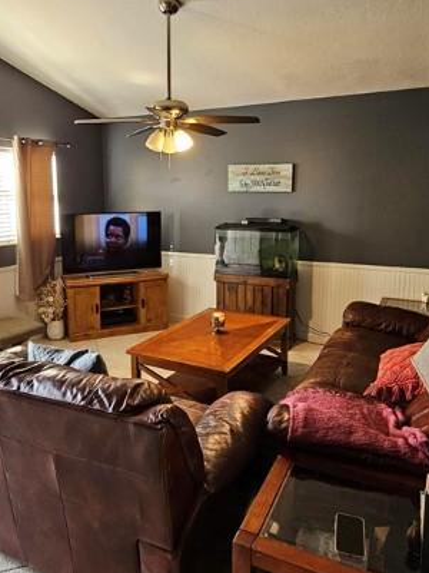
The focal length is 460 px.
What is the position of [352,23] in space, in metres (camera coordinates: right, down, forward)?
(0.88, -1.71, 2.91)

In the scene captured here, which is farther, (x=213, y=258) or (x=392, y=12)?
(x=213, y=258)

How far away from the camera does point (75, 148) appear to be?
4789 mm

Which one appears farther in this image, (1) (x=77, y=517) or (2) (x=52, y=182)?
(2) (x=52, y=182)

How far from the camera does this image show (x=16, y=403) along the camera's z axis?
1395 millimetres

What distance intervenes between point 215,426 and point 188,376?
127cm

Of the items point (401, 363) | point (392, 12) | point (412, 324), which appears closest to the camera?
point (401, 363)

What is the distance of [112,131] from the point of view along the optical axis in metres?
5.07

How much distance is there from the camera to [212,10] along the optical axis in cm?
282

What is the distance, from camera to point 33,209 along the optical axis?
4.25 metres

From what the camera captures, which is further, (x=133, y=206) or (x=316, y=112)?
(x=133, y=206)

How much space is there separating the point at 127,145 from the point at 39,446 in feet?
13.9

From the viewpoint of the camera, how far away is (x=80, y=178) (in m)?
4.93

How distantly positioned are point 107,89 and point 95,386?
12.3 ft

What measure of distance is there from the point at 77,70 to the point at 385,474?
12.8ft

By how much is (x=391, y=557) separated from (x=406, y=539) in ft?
0.32

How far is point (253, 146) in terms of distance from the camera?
4.52 m

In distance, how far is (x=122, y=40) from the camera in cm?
327

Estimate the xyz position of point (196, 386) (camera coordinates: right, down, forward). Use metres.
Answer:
(-0.13, 0.60, 2.93)

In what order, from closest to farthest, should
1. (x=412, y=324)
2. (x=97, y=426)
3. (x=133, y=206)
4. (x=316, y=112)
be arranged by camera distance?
(x=97, y=426)
(x=412, y=324)
(x=316, y=112)
(x=133, y=206)

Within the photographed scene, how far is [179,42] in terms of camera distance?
10.8 ft

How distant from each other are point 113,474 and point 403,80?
3763 mm

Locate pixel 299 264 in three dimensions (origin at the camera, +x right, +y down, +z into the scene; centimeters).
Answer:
(81, -24, 453)
